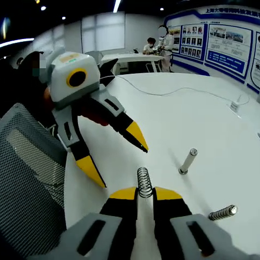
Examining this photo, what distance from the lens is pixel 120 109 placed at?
0.564 ft

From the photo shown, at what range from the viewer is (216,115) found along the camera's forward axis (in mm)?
298

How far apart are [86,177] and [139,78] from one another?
55.6cm

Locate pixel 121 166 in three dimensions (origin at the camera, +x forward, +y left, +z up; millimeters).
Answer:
(198, 16, -64)

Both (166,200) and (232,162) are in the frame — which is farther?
(232,162)

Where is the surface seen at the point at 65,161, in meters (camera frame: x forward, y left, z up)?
(0.229, 0.153, -0.071)

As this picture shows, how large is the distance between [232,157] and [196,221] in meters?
0.24

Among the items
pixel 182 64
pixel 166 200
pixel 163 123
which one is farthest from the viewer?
pixel 182 64

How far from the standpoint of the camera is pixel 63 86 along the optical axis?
0.379 ft

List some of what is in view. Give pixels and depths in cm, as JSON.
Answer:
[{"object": "bare pin", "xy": [187, 161], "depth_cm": 15.1}, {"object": "spring", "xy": [223, 212], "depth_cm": 7.9}]

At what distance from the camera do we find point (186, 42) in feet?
7.62

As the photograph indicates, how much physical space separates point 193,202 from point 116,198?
13.6 centimetres

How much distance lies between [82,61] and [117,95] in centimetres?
32.1

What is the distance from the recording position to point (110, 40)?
3278 millimetres

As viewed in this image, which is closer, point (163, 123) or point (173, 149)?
point (173, 149)

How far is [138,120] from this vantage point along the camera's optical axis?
297mm

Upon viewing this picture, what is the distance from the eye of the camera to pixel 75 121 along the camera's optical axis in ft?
0.50

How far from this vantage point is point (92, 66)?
0.12 metres
